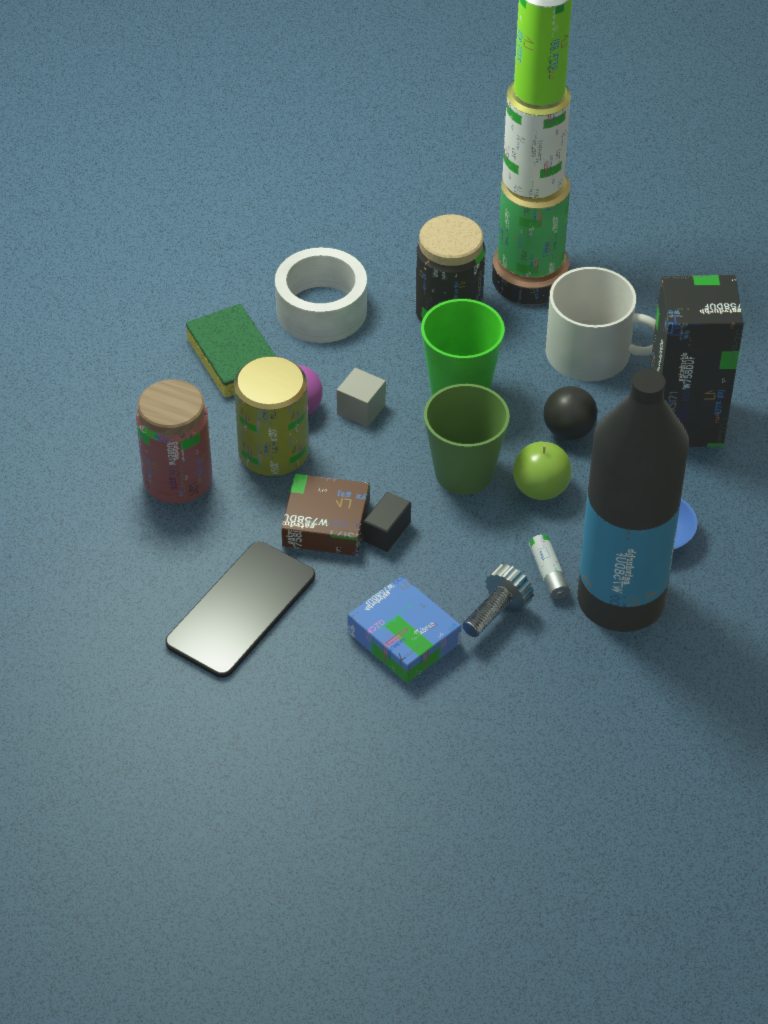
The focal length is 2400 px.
As the crow flies, the sponge at pixel (227, 344) to the point at (738, 193) is 0.64 m.
The cup at pixel (461, 343) has a depth from the camera of 2.55 m.
The segment joining the mug at pixel (592, 324) and the cup at pixel (461, 343) has a length of 0.17 m.
